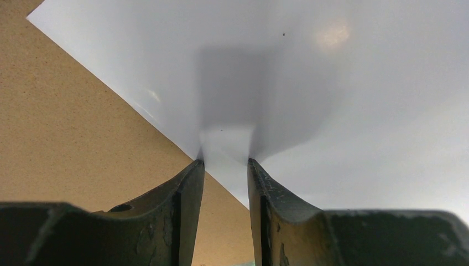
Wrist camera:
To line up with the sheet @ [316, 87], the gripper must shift right.
